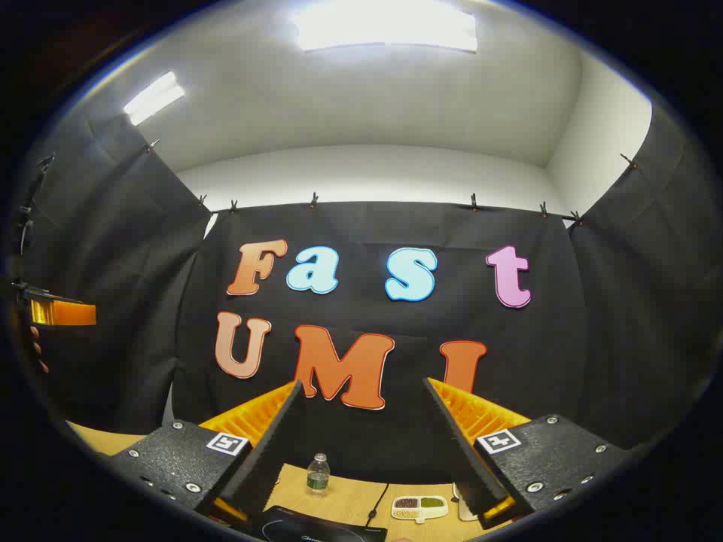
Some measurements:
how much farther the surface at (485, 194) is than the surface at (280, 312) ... 91.9 centimetres
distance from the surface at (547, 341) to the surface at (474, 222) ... 59.4 centimetres
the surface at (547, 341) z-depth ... 59.6 centimetres
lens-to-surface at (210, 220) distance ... 119.9 centimetres
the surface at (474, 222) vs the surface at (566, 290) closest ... The surface at (566, 290)
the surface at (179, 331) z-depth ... 85.8 centimetres
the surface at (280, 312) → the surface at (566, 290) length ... 107.3 centimetres
